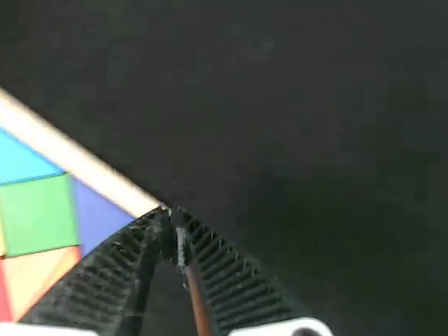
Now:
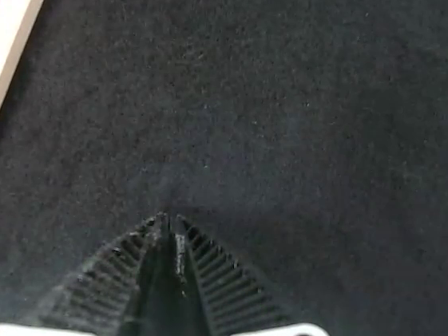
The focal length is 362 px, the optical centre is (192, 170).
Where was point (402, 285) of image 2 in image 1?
out of view
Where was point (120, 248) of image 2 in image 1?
on the gripper
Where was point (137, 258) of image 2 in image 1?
on the gripper
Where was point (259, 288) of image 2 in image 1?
on the gripper
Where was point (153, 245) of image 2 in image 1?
on the gripper
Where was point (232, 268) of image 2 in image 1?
on the gripper
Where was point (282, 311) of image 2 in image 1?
on the gripper
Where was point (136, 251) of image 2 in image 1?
on the gripper
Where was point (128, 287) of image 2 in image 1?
on the gripper
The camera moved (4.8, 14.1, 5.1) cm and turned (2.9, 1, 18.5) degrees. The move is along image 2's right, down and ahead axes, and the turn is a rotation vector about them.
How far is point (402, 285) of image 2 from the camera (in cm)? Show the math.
Match in image 1: out of view, so can't triangulate
Depth by eye: about 14.3 cm
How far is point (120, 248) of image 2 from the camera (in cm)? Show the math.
Match in image 1: it moves with the camera, so can't triangulate
Depth by eye: about 10.9 cm
